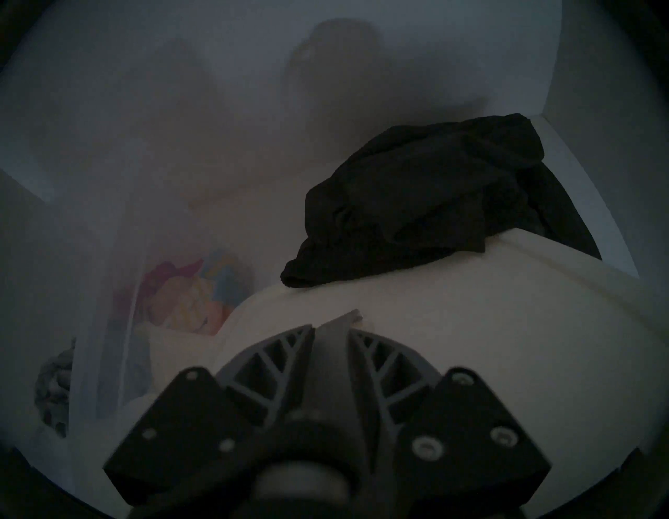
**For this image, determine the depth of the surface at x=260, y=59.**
282 mm

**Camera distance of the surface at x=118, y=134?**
334 mm

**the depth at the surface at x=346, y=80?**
317 mm

